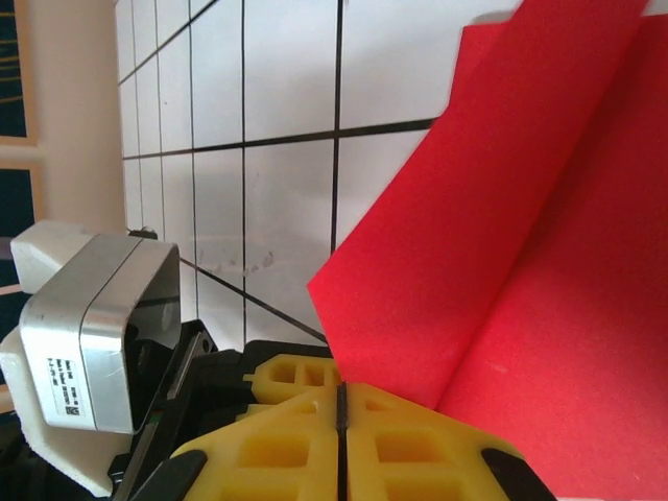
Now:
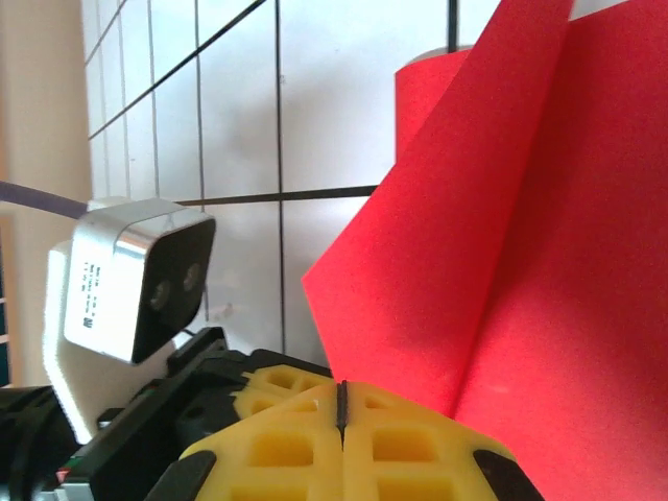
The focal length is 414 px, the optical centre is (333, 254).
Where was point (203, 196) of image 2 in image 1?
[244, 139]
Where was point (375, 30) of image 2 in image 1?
out of view
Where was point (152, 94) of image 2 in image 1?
[189, 29]
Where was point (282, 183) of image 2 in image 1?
[339, 119]
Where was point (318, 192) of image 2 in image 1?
[385, 126]
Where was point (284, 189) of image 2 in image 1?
[341, 126]
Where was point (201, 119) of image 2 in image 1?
[245, 52]
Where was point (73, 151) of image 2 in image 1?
[103, 98]
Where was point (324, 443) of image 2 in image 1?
on the gripper
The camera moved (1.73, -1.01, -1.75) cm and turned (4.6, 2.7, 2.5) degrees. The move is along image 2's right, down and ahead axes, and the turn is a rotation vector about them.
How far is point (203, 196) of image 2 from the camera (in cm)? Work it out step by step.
Same point in image 1: (244, 139)
Lens distortion: small
Corrected for the turn = (244, 139) rotated by (-4.6, -2.7, -2.5) degrees = (221, 177)
Disparity in y = 177 - 196 = -19 px
Pixels from centre = 177 - 254 = -77 px
Depth = (focal length * move down - pixels from centre * move ahead) / disparity = (414 * (-1.01) - (-77) * (-1.75)) / (-19) = (-418.14 - 134.75) / (-19) = -552.89 / (-19) = 29.1 cm
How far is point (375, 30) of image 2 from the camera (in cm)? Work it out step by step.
Same point in image 1: out of view, so can't triangulate
Depth by eye ≈ 15.0 cm
